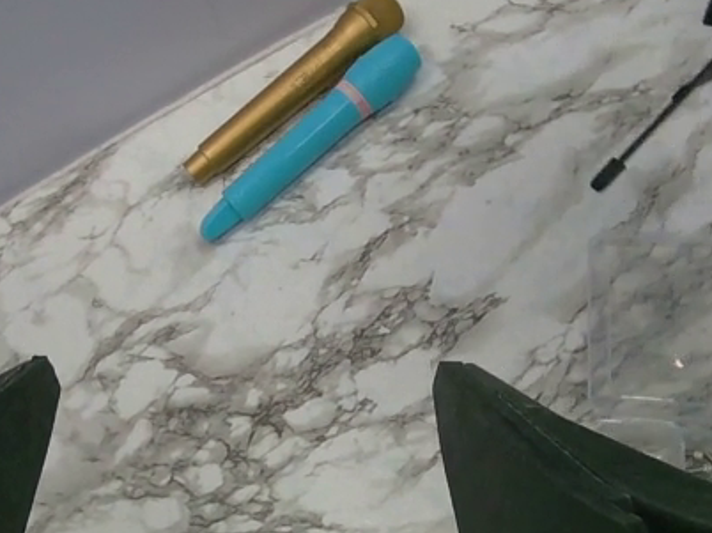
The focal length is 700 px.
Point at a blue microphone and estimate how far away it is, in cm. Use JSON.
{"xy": [383, 73], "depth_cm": 57.0}
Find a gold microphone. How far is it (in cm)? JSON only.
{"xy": [374, 18], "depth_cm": 58.9}
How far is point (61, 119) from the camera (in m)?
0.650
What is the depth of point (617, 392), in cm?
45.9
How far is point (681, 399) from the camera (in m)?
0.445
